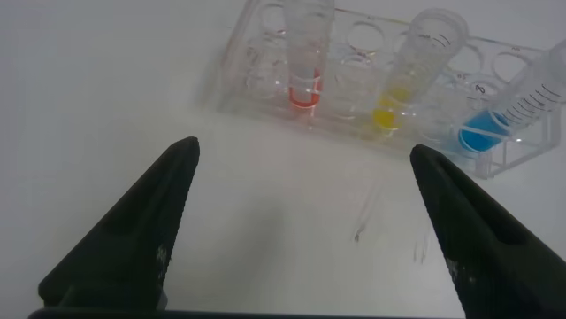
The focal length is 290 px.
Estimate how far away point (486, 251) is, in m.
0.075
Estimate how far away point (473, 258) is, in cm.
8.0
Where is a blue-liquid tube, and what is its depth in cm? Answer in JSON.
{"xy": [533, 96], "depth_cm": 17.5}
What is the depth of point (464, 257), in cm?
8.4
